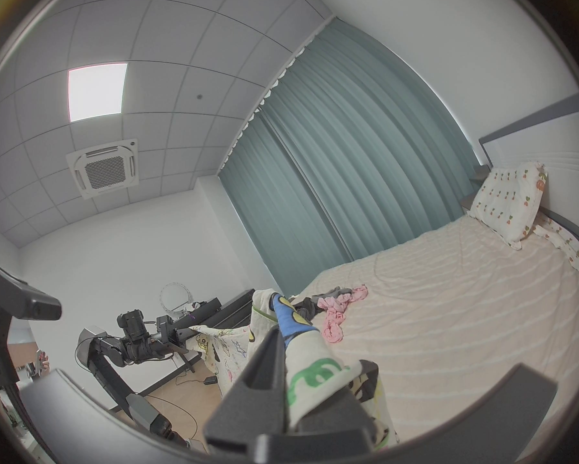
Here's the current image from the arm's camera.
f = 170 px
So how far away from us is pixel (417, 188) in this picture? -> Its depth is about 1.34 m.
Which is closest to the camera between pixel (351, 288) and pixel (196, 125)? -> Pixel (351, 288) is nearer.
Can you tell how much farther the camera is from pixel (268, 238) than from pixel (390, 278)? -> Around 1.93 m deeper.
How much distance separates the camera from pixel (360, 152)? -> 1.57 m from the camera.
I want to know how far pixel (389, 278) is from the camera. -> 0.94 m or so.
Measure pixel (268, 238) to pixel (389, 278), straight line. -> It comes to 2.16 m.
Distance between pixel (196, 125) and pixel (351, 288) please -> It's about 2.65 m.
